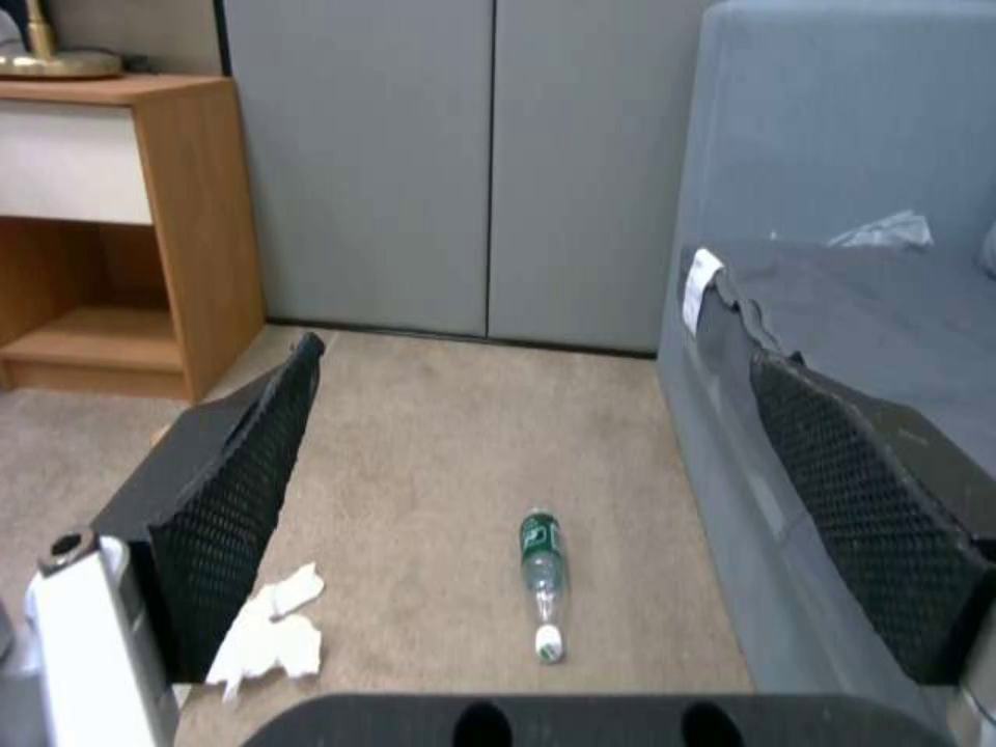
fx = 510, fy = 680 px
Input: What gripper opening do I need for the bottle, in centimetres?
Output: 5.5
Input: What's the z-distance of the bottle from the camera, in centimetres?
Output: 63.9
